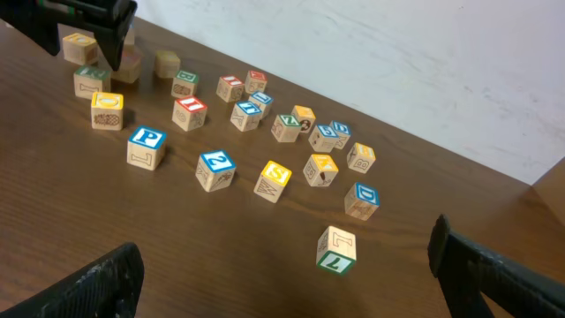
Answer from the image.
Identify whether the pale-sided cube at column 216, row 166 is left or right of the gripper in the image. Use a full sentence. Relative to the gripper, the pale-sided cube at column 216, row 166 is on the left.
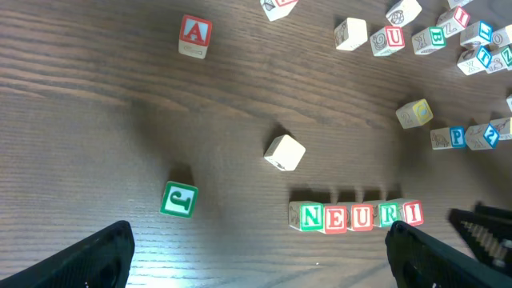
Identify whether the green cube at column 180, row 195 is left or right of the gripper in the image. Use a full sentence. Relative to the gripper, the green cube at column 180, row 195 is on the left.
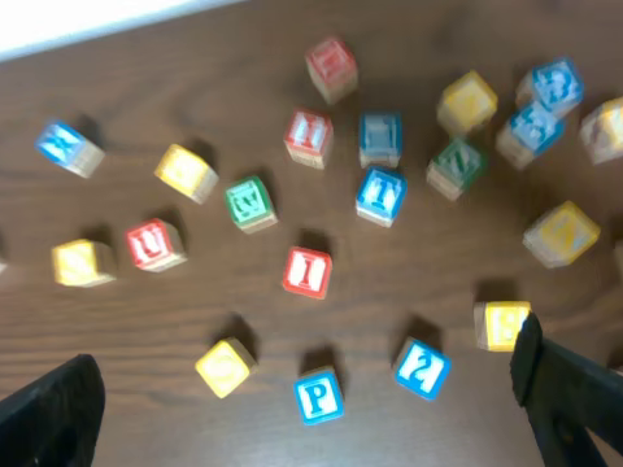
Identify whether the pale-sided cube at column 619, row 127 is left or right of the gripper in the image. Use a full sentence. Relative to the gripper, the pale-sided cube at column 619, row 127 is on the right.
